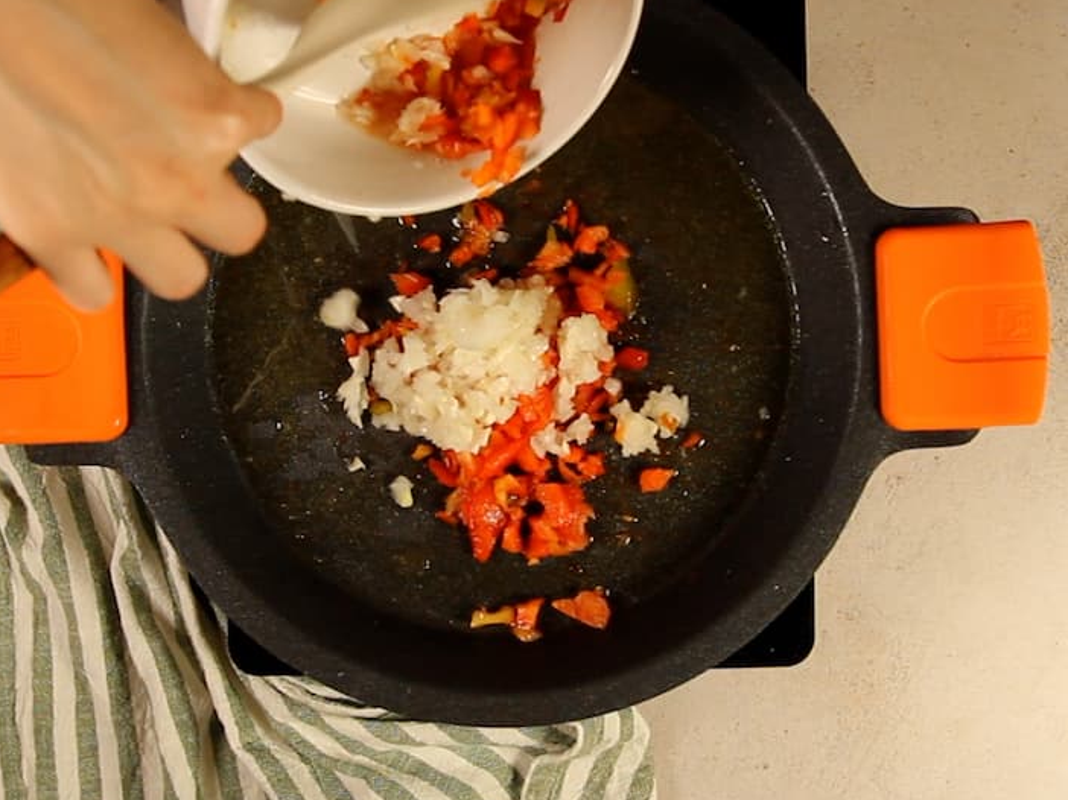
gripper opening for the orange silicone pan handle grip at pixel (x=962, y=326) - 72 millimetres
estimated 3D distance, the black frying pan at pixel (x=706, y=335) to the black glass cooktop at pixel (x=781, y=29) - 143 millimetres
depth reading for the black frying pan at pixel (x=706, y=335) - 740 millimetres
